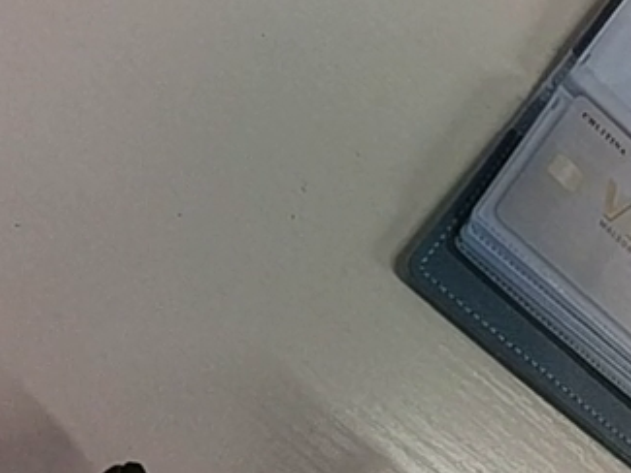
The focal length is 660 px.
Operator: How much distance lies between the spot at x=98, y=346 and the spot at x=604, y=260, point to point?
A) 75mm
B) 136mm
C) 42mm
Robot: B)
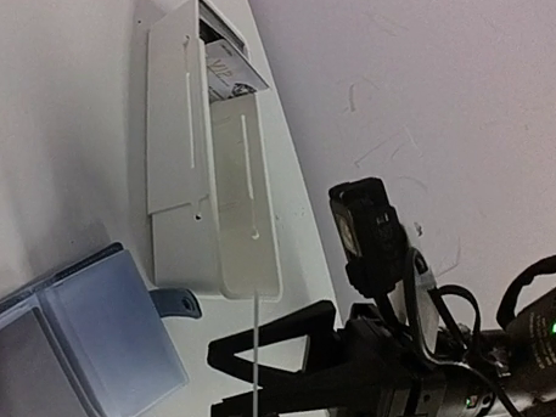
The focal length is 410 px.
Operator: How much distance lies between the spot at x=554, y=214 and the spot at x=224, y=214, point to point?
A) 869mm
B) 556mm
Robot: B)
